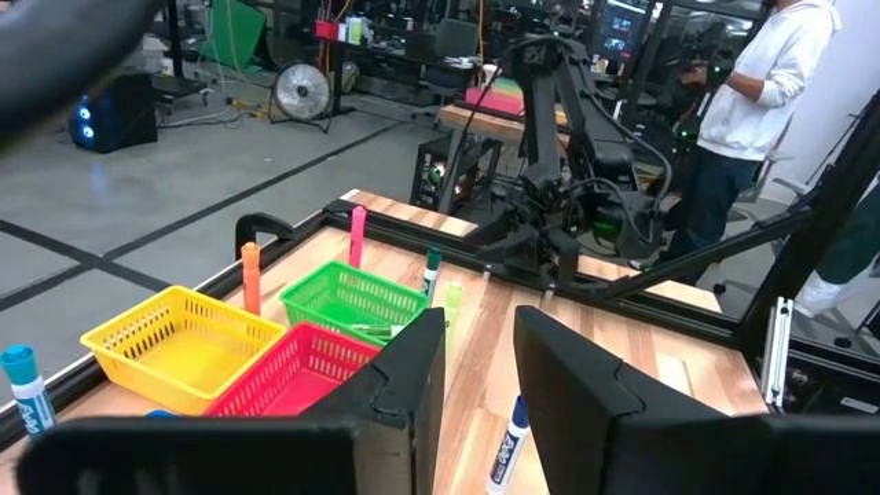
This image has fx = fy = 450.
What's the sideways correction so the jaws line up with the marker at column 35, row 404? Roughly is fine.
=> Close to 32 centimetres to the left.
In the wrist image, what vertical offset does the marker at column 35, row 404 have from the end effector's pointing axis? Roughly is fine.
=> Approximately 17 centimetres down.
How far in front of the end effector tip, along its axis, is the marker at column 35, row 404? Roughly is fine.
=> Looks like 17 centimetres.
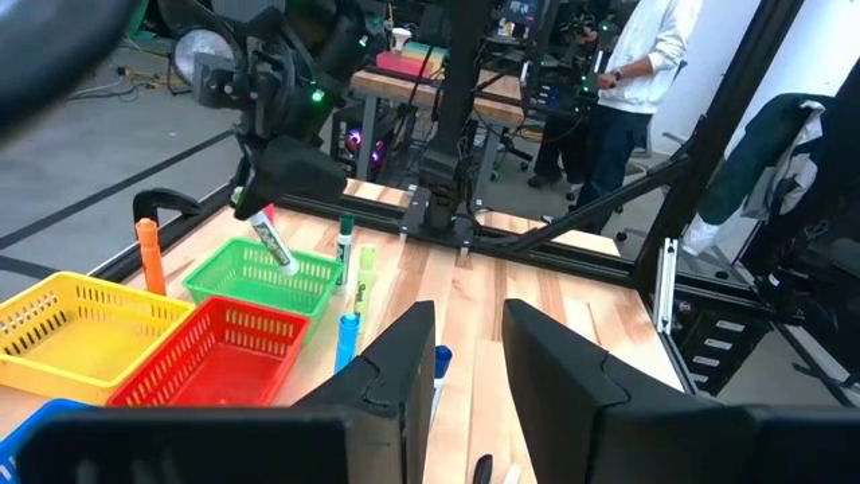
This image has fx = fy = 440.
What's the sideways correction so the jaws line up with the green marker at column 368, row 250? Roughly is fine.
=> Close to 8 centimetres to the left.
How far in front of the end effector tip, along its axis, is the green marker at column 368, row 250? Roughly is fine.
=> Looks like 36 centimetres.
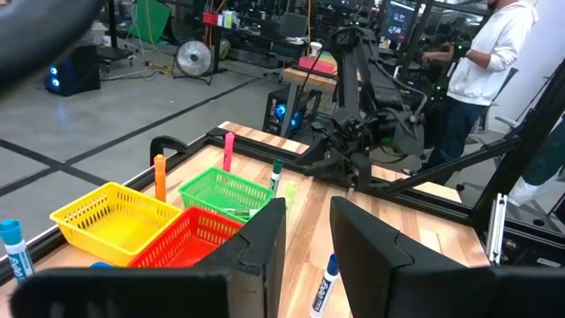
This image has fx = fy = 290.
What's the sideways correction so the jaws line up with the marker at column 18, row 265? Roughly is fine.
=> Close to 32 centimetres to the left.
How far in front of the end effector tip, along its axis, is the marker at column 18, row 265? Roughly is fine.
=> Looks like 17 centimetres.
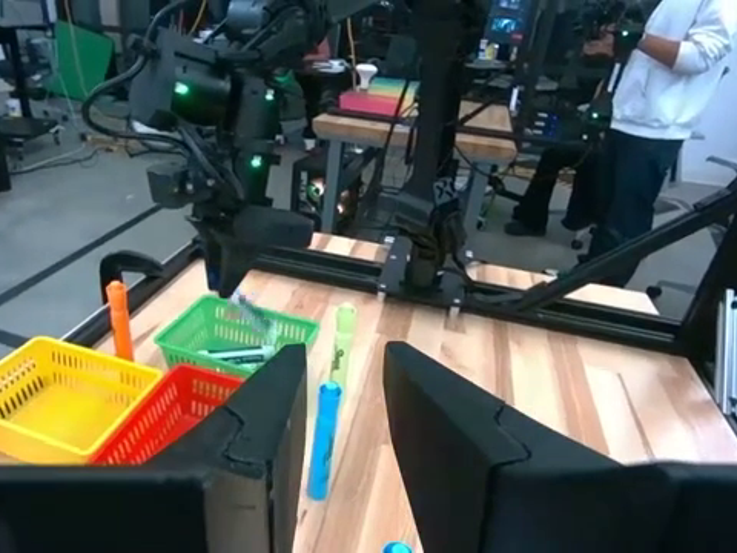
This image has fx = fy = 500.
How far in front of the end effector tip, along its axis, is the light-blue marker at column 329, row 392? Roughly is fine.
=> Looks like 23 centimetres.
